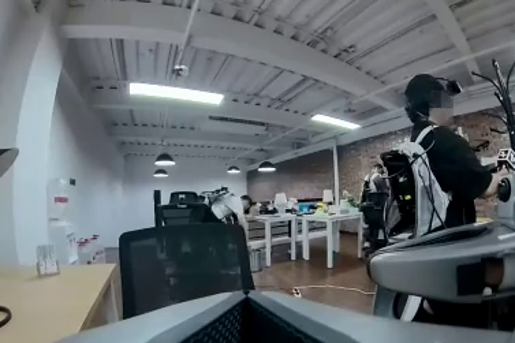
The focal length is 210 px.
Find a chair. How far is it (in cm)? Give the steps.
Position in the image: (185, 268)
Edges: (122, 275), (248, 255)
Size in pixels = √((248 - 122)² + (275 - 255)²) = 128 px
Physical size ≈ 47.7 cm
Distance = focal length · physical size / size in pixels = 210 · 47.7 / 128 = 78.3 cm
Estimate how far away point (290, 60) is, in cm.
213.6
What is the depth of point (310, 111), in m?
4.510
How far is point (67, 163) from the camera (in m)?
2.334
